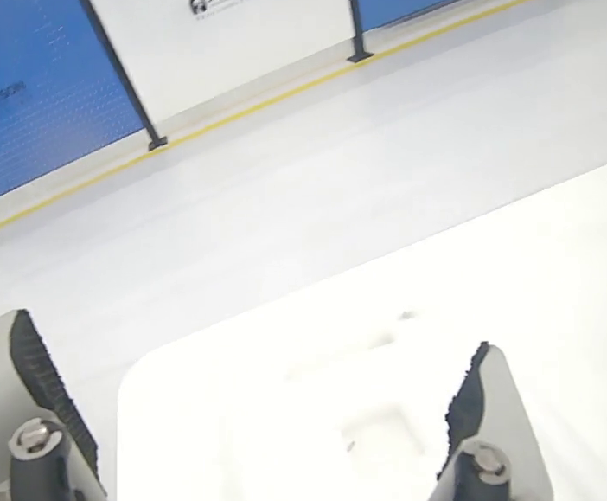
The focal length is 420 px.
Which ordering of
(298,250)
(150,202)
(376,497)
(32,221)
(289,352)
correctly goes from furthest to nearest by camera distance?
(32,221) > (150,202) > (298,250) > (289,352) > (376,497)

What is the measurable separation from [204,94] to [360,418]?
2.735m

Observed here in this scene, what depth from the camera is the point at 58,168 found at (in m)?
2.654

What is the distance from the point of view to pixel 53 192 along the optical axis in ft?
9.020

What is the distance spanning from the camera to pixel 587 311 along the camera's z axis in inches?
13.93

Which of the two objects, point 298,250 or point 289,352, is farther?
point 298,250

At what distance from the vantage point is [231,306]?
1.449 meters

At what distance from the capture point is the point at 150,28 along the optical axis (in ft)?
7.979

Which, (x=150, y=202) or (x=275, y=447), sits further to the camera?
(x=150, y=202)

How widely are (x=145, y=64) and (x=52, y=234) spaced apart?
1128mm

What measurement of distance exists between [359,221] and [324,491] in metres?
1.440

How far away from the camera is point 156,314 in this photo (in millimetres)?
1503

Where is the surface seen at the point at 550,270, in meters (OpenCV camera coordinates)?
(0.228, 0.019, 0.400)

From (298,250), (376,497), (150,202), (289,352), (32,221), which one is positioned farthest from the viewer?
(32,221)

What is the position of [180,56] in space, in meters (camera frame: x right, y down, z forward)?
(-0.721, -1.124, 2.552)

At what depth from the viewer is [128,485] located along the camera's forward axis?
28.4 centimetres

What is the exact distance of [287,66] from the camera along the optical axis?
2.784 m

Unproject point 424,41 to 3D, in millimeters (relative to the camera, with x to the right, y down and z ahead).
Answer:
(762, -1305, 2912)

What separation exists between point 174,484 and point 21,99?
9.354 ft

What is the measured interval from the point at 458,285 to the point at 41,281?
2.060m

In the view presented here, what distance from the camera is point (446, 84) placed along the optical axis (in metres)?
2.353

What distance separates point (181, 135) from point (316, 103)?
919mm

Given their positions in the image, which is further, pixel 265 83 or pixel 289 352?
pixel 265 83
